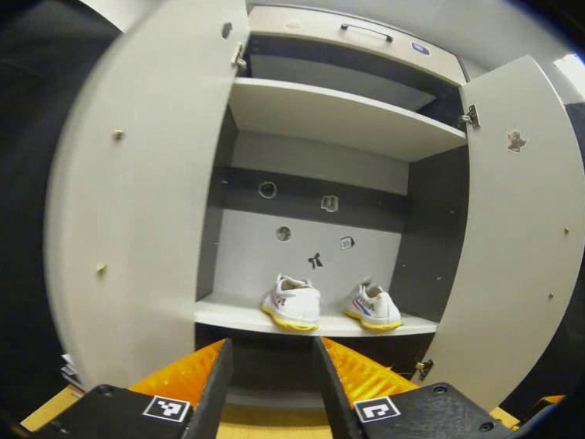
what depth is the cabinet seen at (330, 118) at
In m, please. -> 0.453 meters
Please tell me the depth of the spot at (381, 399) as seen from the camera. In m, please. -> 0.060 meters
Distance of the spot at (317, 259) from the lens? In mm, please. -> 645 millimeters
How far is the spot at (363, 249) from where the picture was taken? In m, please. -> 0.654 meters
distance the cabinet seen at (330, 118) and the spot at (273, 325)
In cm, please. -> 43.7 centimeters
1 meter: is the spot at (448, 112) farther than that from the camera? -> no
